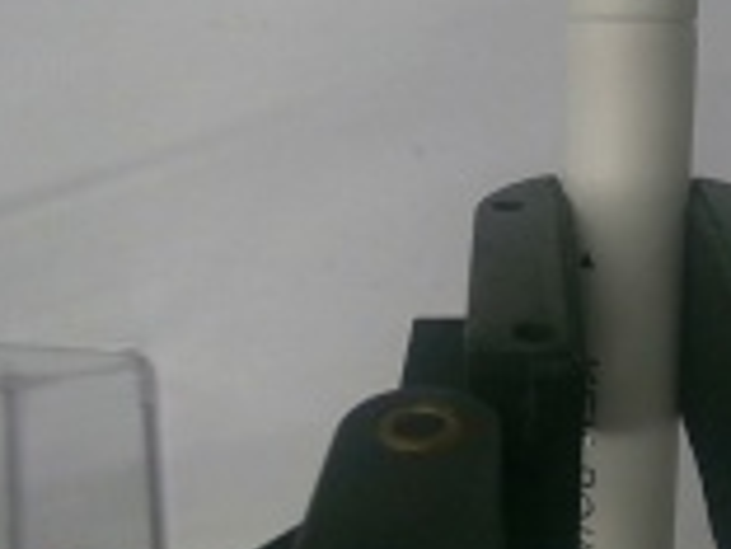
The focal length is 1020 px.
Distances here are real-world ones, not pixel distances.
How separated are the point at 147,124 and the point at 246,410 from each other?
0.244 feet

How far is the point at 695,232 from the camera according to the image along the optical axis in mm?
85

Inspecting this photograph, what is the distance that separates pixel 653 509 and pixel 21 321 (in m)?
0.204

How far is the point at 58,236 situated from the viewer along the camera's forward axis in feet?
0.857

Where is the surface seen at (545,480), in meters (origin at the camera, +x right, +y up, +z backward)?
(0.013, -0.014, -0.071)

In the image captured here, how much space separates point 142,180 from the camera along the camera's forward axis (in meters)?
0.250

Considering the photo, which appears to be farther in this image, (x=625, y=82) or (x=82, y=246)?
(x=82, y=246)

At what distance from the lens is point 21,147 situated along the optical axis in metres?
0.272

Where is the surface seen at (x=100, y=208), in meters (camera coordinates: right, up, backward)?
(-0.062, 0.016, -0.255)

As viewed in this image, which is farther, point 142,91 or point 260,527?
point 142,91

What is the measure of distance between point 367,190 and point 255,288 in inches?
1.34

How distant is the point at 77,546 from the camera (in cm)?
24.4

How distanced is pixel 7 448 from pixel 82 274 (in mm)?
45

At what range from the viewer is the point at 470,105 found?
0.208m

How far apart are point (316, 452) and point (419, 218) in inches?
2.07

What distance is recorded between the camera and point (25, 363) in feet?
0.853

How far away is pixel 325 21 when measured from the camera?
0.229 metres

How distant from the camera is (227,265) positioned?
0.768ft

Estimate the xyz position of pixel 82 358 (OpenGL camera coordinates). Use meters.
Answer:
(-0.065, -0.019, -0.250)

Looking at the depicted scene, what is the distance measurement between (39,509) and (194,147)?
3.56 inches

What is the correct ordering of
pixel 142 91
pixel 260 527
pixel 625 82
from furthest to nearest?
1. pixel 142 91
2. pixel 260 527
3. pixel 625 82

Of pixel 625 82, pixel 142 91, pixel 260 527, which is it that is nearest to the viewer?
pixel 625 82
